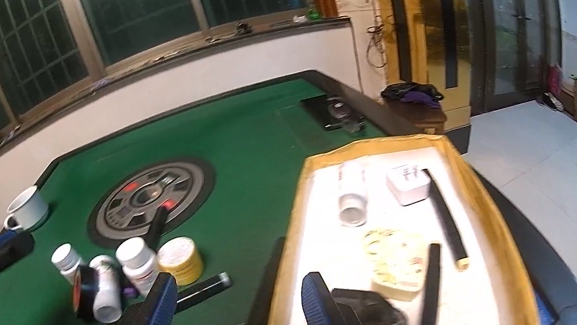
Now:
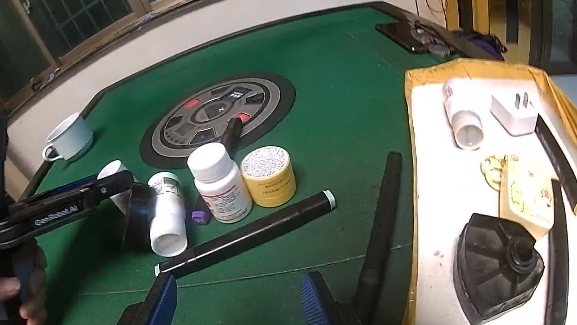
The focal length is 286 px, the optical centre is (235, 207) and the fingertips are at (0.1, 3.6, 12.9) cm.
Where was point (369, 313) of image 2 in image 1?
out of view
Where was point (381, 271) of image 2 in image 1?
out of view
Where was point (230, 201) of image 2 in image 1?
[149, 282]
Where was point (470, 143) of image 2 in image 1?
[354, 221]
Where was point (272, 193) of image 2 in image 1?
[181, 276]
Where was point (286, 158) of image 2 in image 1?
[192, 247]
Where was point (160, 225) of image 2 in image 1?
[100, 299]
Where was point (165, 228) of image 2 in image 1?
[103, 301]
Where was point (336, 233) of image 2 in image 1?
[229, 305]
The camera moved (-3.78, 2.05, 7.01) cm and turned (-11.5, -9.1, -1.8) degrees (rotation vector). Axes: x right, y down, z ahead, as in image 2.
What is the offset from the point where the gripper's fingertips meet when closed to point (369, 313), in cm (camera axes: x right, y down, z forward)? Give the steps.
In image 1: out of view, so can't triangulate
Estimated depth ≈ 14.0 cm
Right of the camera ≈ 7.5 cm
Down from the camera ≈ 5.9 cm
From the fingertips = (right, down, depth) - fingertips = (7.5, 5.9, 14.0) - (0.1, 3.6, 12.9) = (7.4, 2.3, 1.1) cm
Would the fingertips close on that exact spot? no
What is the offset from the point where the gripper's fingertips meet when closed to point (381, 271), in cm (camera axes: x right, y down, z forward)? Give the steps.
In image 1: out of view, so can't triangulate
Estimated depth ≈ 15.1 cm
Right of the camera ≈ 8.7 cm
Down from the camera ≈ 3.8 cm
From the fingertips = (right, down, depth) - fingertips = (8.7, 3.8, 15.1) - (0.1, 3.6, 12.9) = (8.6, 0.2, 2.2) cm
Would the fingertips close on that exact spot? no
